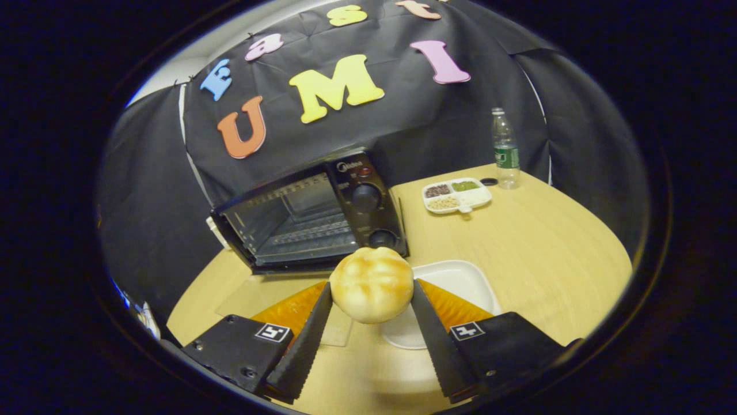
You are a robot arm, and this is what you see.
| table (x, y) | (x=518, y=242) |
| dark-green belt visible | no |
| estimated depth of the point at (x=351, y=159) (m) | 0.206 |
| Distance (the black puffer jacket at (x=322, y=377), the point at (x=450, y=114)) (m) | not in frame |
